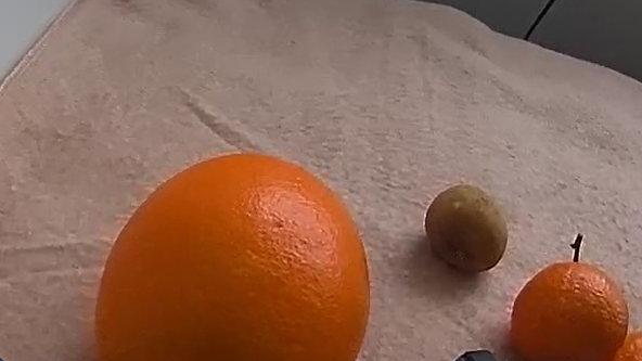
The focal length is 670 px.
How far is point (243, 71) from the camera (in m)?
0.271
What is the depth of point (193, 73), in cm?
26.4
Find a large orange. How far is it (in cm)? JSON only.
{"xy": [231, 301], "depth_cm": 13.0}
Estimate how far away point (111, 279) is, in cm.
14.5
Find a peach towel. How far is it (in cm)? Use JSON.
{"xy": [351, 67], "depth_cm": 28.8}
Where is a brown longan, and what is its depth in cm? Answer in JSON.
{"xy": [465, 226], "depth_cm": 20.4}
